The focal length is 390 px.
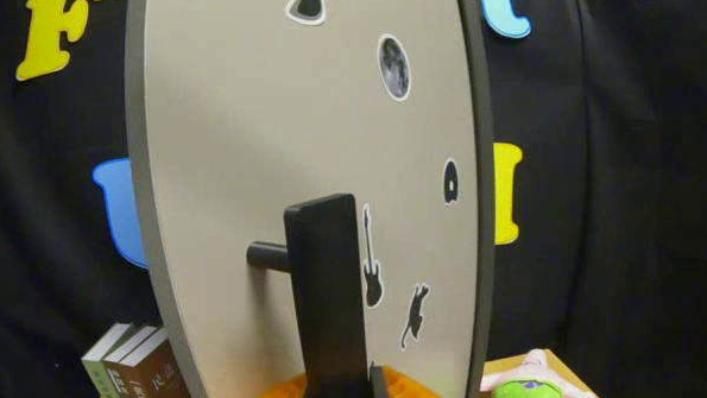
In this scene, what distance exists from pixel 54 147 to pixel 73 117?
9.9 centimetres

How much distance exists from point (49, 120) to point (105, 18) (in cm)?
32.6

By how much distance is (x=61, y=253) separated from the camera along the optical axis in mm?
749

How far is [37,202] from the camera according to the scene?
732 millimetres

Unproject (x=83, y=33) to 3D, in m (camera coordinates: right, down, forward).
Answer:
(-0.679, -0.486, 0.726)

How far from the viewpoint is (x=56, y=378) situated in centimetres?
74.3

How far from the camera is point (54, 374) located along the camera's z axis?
74.2cm

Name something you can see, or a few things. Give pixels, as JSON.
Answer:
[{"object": "cabinet door", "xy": [269, 120]}]

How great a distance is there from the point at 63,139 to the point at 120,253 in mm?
351

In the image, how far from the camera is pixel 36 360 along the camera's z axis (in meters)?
0.730

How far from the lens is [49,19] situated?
697 mm

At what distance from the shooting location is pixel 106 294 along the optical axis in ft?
2.535

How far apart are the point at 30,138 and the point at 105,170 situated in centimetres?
26.9

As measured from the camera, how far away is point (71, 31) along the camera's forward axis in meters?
0.717

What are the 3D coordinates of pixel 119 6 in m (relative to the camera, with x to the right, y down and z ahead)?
(-0.588, -0.564, 0.738)
